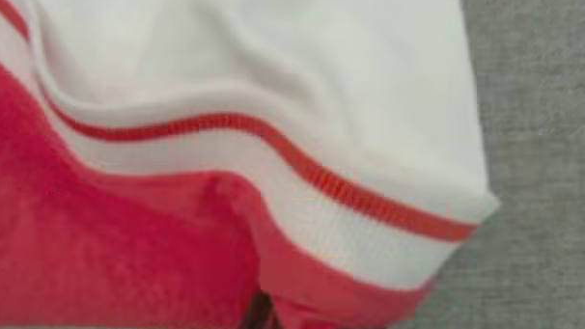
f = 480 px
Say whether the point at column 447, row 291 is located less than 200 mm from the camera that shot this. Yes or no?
yes

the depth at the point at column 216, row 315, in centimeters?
9.5 cm.

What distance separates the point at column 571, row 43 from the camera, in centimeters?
That's 9.8 cm.

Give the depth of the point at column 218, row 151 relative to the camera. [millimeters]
It's about 83 mm away.

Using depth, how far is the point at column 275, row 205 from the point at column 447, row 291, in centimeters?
Just about 4.3 cm.

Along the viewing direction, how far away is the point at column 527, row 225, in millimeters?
It's about 93 mm away.

